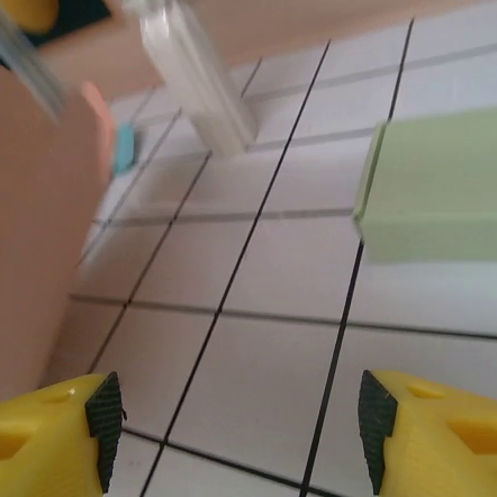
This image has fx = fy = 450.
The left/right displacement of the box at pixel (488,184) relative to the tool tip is 0.151 metres right.
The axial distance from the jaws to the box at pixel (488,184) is 0.179 metres.
